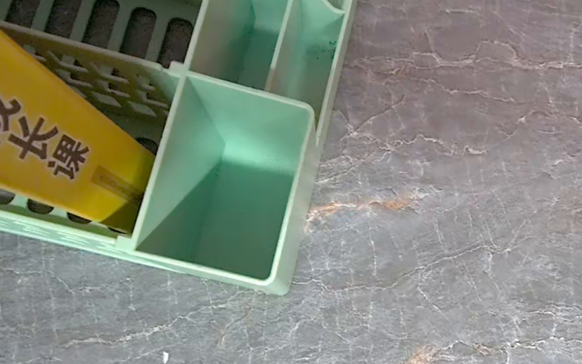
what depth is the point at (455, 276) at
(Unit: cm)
29.7 centimeters

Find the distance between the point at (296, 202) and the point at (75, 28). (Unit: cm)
20.4 centimeters

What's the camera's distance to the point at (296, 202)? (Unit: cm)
24.0 centimeters

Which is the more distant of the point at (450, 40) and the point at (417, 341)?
the point at (450, 40)

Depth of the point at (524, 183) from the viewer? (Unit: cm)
30.9 centimeters

